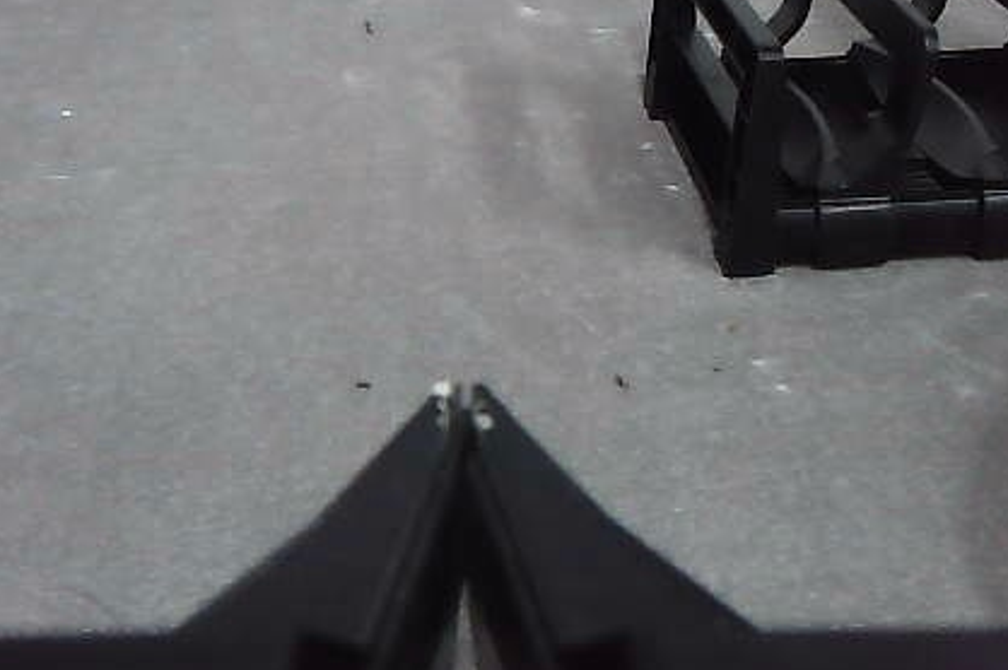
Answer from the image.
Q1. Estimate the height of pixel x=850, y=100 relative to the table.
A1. 1.6 cm.

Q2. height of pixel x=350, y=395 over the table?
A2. 0.0 cm.

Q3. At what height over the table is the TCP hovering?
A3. 11.7 cm.

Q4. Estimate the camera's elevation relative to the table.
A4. 21.2 cm.

